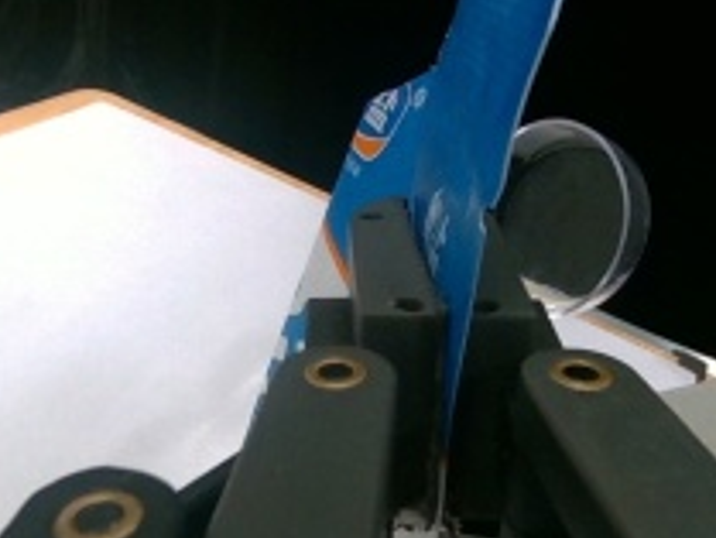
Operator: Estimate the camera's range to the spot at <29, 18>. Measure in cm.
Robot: 168.5 cm
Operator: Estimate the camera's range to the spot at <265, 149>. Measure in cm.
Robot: 167.2 cm
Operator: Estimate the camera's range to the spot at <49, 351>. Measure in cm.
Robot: 37.9 cm
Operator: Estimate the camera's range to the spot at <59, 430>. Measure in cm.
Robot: 33.9 cm
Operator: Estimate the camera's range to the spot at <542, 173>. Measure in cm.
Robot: 31.0 cm
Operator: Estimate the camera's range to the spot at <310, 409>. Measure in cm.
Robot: 7.1 cm
